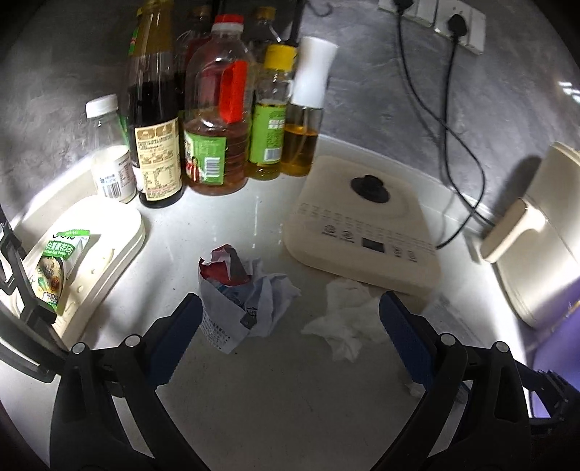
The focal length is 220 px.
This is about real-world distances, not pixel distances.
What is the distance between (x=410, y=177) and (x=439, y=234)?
4.27 inches

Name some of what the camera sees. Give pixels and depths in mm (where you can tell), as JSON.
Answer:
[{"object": "green packet", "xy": [62, 261]}, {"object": "white counter", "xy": [276, 380], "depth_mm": 127}, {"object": "crumpled white tissue", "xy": [341, 322], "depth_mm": 157}, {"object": "cream induction plate", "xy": [363, 225], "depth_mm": 225}, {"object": "red wrapper", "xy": [239, 290], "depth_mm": 120}]

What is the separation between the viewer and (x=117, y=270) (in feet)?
0.493

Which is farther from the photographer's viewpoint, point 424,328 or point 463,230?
point 463,230

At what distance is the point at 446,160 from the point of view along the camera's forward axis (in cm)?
29.6

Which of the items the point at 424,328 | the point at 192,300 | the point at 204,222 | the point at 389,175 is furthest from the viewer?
the point at 389,175

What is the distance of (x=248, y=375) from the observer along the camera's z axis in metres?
0.127

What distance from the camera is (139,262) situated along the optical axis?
0.568 feet

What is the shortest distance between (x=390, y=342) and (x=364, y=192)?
181 mm

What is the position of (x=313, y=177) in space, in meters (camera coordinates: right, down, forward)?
(0.031, -0.070, 0.279)

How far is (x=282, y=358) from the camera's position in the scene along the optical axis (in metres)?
0.141

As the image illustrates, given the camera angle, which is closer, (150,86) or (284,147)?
(150,86)

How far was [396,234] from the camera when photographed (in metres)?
0.222

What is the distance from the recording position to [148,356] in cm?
5.7

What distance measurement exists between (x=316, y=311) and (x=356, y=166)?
9.54 inches

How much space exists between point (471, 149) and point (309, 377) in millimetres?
408

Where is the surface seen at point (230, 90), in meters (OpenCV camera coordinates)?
(-0.059, -0.143, 0.186)

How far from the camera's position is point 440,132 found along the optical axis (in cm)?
27.5
